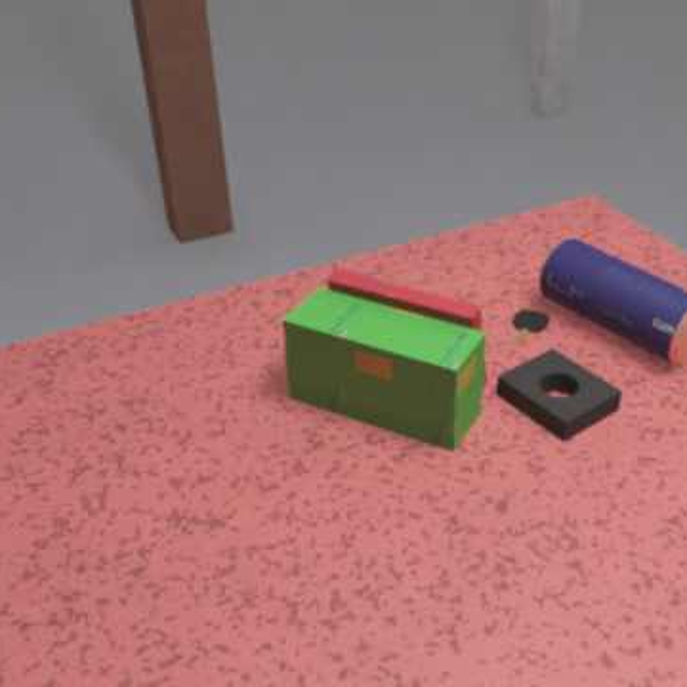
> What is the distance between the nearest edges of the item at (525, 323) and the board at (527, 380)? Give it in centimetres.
3.5
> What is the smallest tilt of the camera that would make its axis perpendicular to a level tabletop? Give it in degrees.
56
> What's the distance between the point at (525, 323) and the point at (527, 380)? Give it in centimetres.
9.5
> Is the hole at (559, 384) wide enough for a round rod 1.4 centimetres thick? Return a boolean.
true
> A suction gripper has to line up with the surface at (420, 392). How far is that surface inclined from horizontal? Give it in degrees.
90
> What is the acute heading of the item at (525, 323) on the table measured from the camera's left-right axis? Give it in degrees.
62
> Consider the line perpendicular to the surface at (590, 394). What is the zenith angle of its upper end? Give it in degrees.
1
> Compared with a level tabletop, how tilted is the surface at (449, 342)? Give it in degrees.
0
